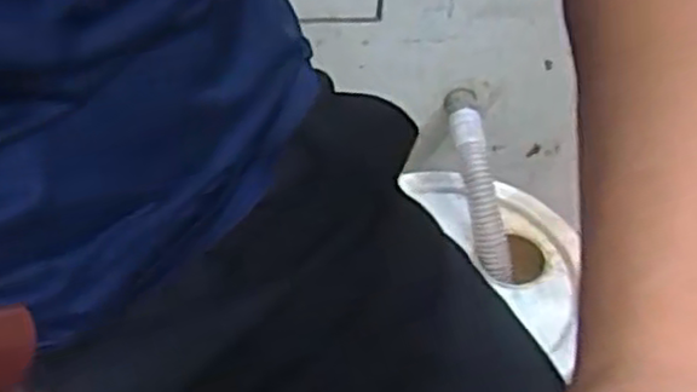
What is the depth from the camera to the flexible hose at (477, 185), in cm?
90.7
